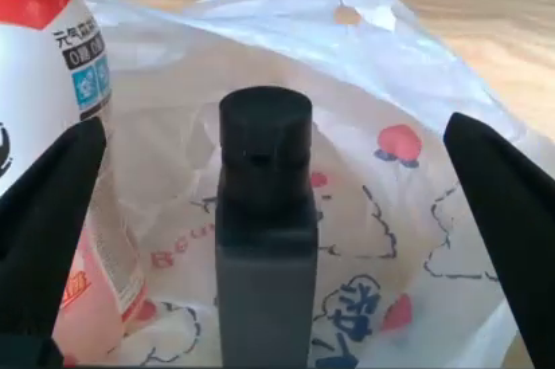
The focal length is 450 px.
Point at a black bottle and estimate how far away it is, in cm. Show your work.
Location: (265, 255)
Edge pixels: (215, 228), (316, 228)
Size in pixels = 316 − 215 = 101 px
True size ≈ 3.5 cm
Distance = focal length × true size ÷ size in pixels = 450 × 3.5 ÷ 101 = 15.6 cm
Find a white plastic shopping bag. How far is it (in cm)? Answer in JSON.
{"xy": [407, 81], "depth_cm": 22.6}
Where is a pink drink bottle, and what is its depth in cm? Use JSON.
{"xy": [6, 81], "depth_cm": 14.3}
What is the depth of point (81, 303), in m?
0.204
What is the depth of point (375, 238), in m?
0.282
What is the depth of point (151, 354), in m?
0.223
